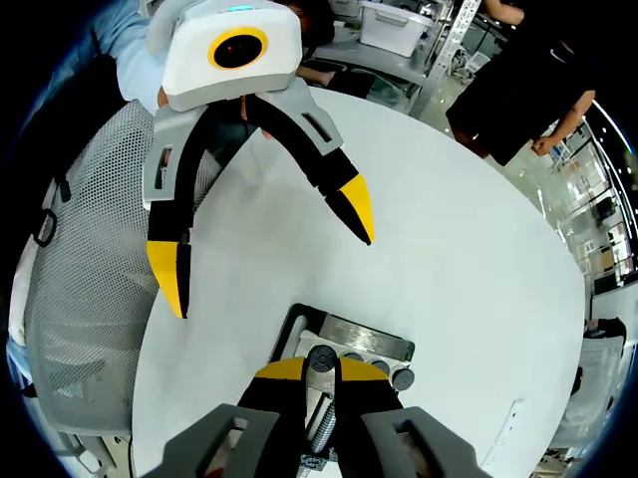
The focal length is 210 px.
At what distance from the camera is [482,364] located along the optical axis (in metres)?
0.200

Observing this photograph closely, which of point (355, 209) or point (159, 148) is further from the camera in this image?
point (355, 209)

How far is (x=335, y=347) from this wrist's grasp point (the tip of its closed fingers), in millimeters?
29

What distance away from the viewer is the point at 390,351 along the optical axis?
155 millimetres

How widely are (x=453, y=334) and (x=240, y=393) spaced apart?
25.2 centimetres

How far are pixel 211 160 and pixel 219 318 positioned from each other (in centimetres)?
19.5

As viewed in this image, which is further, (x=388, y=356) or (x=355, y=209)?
(x=388, y=356)

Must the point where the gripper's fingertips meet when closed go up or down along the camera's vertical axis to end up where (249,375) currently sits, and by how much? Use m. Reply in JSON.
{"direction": "down", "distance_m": 0.062}

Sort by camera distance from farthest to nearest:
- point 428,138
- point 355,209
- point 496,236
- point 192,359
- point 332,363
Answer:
point 428,138 → point 496,236 → point 192,359 → point 355,209 → point 332,363

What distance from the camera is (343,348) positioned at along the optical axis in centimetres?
15.1

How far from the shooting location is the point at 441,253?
0.238m

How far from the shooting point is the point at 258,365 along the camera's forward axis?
0.596 feet

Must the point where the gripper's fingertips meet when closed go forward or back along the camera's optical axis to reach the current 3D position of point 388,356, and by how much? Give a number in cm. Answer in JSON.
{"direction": "forward", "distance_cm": 2.7}

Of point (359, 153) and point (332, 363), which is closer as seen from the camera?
point (332, 363)

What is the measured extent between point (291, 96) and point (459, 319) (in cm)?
28.5

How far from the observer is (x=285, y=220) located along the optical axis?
0.752 feet

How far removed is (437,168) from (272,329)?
0.328 metres

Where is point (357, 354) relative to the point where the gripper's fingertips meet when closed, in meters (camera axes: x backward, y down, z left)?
(-0.024, 0.017, -0.023)

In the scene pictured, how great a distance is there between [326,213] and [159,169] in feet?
0.597

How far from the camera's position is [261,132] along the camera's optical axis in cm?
26.9

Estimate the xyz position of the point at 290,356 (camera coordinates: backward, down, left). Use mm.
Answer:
(-182, 98, 30)

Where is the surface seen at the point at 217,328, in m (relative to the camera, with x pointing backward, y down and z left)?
(-0.187, 0.077, 0.107)

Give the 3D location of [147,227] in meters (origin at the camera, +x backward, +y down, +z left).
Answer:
(-0.198, -0.033, 0.223)

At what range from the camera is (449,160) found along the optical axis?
296 mm

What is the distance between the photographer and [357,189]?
0.427ft

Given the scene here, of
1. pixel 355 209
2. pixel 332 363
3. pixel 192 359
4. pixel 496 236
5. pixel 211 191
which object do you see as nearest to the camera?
pixel 332 363

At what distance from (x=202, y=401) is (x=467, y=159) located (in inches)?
21.91
